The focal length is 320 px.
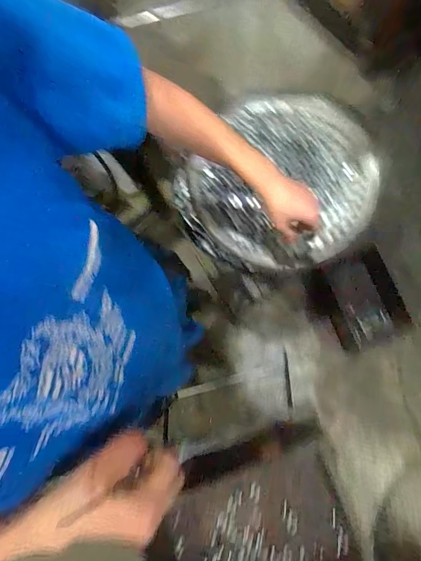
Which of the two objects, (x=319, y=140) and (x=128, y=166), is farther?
(x=128, y=166)

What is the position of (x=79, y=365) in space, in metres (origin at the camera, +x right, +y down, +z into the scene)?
(-0.102, 0.064, 0.270)

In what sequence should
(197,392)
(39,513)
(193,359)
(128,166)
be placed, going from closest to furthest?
(39,513) < (128,166) < (197,392) < (193,359)

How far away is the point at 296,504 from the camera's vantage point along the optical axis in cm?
65.4

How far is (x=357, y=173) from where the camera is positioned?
0.60 metres

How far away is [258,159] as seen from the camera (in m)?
0.43

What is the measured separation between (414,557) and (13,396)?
1.43m

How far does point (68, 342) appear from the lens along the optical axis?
255 millimetres

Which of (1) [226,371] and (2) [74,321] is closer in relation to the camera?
(2) [74,321]

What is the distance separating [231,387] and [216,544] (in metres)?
0.54

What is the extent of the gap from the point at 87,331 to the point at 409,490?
1.40 meters

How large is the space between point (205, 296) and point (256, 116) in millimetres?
795

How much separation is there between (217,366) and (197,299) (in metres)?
0.27

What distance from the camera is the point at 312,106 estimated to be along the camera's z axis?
0.63 m

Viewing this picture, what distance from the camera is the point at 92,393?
28.6 cm

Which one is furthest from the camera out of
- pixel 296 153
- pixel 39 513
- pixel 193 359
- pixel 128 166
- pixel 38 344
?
pixel 193 359

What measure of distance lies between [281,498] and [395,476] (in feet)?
2.76

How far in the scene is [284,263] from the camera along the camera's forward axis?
2.006 ft

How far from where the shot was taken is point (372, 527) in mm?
1203

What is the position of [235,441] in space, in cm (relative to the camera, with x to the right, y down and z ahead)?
(5.7, 33.2, 71.8)

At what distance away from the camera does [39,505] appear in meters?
0.30

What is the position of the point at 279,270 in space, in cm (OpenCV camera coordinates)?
(13.7, -2.7, 61.7)

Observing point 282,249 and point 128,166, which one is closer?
point 282,249
